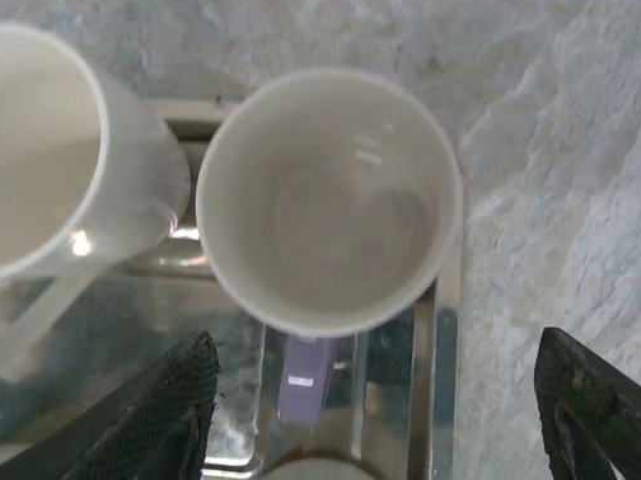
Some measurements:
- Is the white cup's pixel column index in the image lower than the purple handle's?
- Yes.
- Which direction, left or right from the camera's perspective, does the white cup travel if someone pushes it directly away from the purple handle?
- Left.
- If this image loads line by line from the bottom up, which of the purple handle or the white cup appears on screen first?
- The purple handle.
